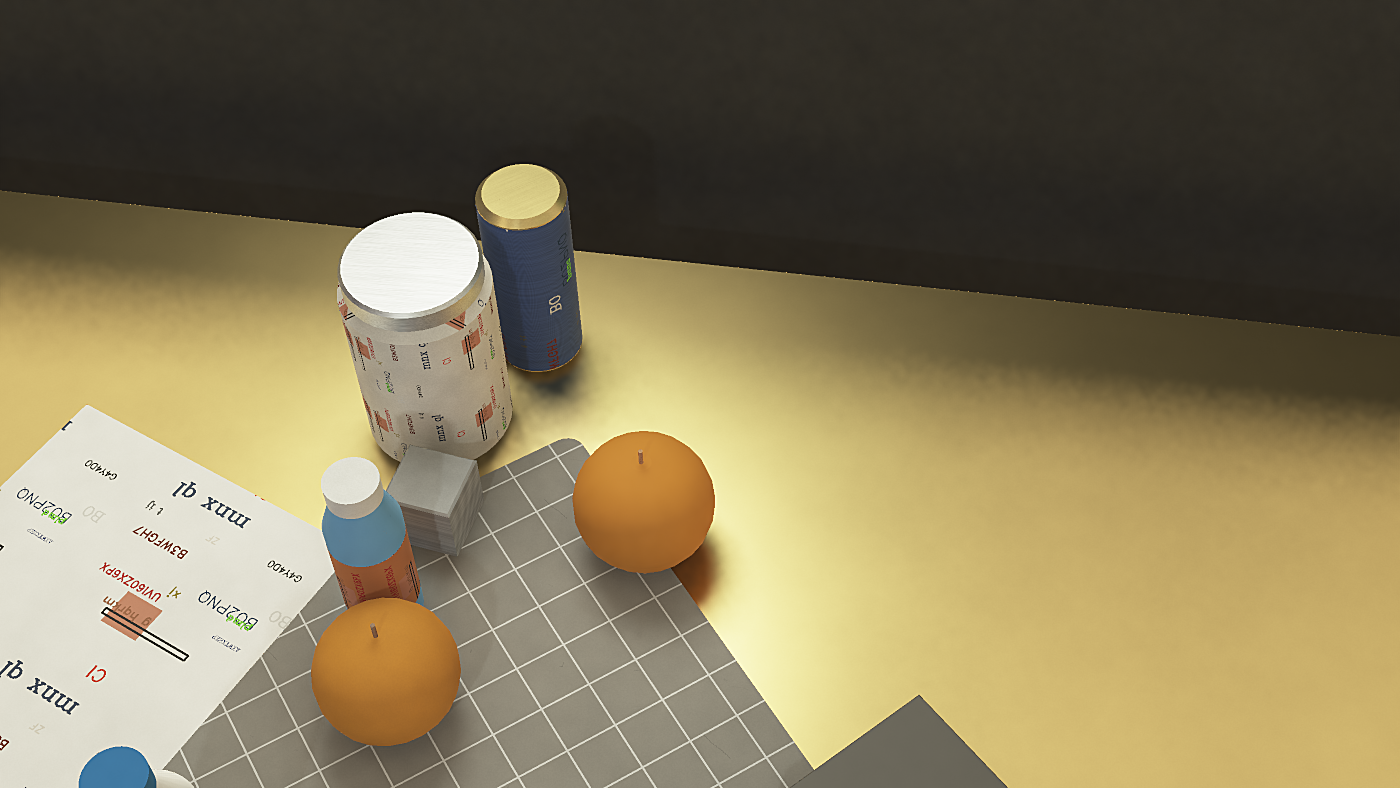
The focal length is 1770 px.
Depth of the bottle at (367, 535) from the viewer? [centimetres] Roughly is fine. 92 cm
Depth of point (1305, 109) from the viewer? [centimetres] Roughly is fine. 111 cm
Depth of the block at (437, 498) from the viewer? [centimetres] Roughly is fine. 99 cm
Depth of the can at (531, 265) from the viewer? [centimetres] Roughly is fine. 102 cm
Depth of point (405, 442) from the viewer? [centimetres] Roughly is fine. 103 cm
